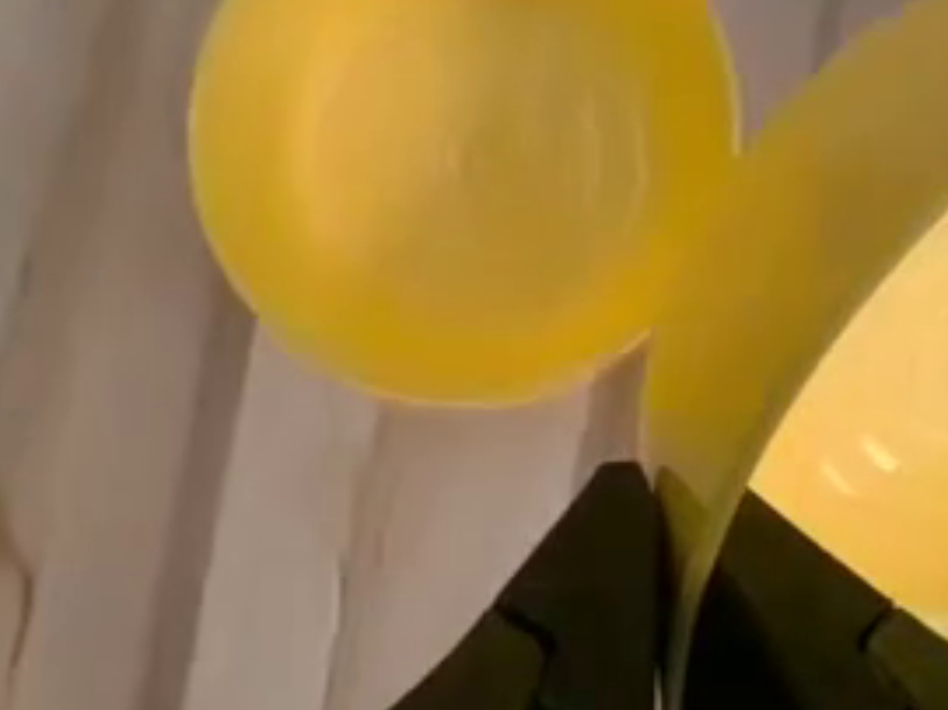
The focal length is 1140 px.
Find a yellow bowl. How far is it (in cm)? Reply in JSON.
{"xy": [435, 117], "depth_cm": 28.8}
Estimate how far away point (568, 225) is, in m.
0.285
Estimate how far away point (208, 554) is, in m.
0.292
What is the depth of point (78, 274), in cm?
29.6
